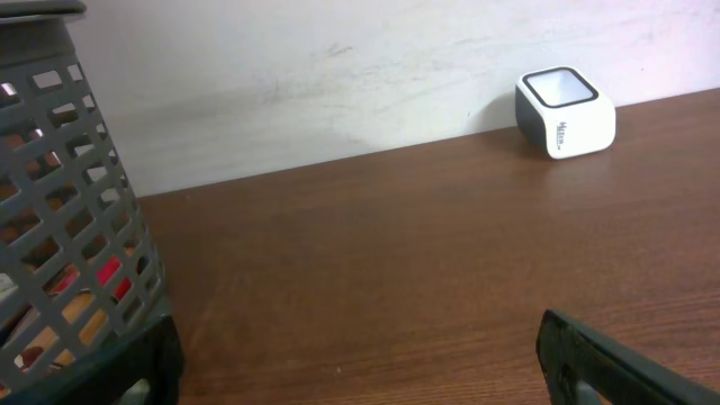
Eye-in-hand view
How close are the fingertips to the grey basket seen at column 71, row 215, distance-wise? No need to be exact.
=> 26 cm
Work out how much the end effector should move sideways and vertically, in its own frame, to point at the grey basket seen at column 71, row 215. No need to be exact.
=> 21 cm left, 5 cm down
